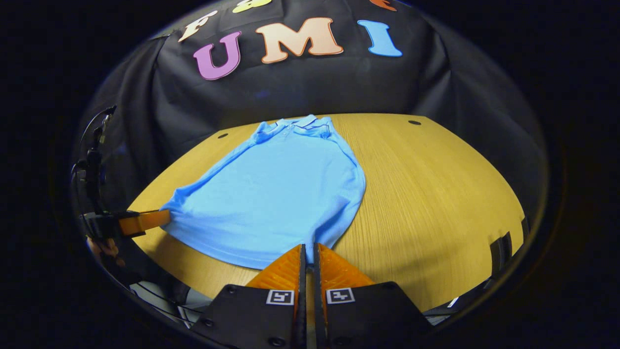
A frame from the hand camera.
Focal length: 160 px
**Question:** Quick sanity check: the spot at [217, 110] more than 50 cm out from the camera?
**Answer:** Yes.

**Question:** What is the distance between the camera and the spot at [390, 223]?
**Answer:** Estimated at 18.3 cm.

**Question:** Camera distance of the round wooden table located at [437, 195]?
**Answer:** Somewhere near 20.3 cm.

